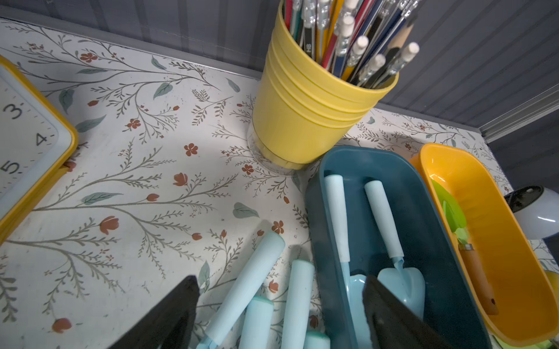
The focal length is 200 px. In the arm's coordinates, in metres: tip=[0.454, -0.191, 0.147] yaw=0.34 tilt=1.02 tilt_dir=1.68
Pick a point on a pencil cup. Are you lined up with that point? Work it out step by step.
Pencil cup: pixel (309, 107)
Where the gripper would land if lowered vertically: (239, 288)
Gap right in the image ~ 0.027 m
Gap up in the image ~ 0.121 m
Image right, in the arm's axes = (cos(yaw), sin(yaw)) = (cos(0.34), sin(0.34)) = (0.943, 0.333)
Image up, in the arm's axes = (-sin(yaw), cos(yaw)) = (-0.333, 0.943)
Move = gap right * image right + gap up * image up = 0.027 * (0.943, 0.333) + 0.121 * (-0.333, 0.943) = (-0.015, 0.123) m
New position = tip + move = (0.454, -0.191) + (-0.015, 0.123) = (0.439, -0.068) m
Distance to move = sqrt((-0.015)**2 + 0.123**2) = 0.124 m
Lined up (within 0.02 m)? 0.124 >= 0.02, so no
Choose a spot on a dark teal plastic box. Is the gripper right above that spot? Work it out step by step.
Dark teal plastic box: pixel (453, 316)
Where the gripper would land if lowered vertically: (239, 288)
Gap right in the image ~ 0.229 m
Gap up in the image ~ -0.026 m
Image right, in the arm's axes = (cos(yaw), sin(yaw)) = (cos(0.34), sin(0.34)) = (0.943, 0.333)
Image up, in the arm's axes = (-sin(yaw), cos(yaw)) = (-0.333, 0.943)
Move = gap right * image right + gap up * image up = 0.229 * (0.943, 0.333) + (-0.026) * (-0.333, 0.943) = (0.225, 0.052) m
New position = tip + move = (0.454, -0.191) + (0.225, 0.052) = (0.679, -0.139) m
Distance to move = sqrt(0.225**2 + 0.052**2) = 0.231 m
Lined up (within 0.02 m)? 0.231 >= 0.02, so no
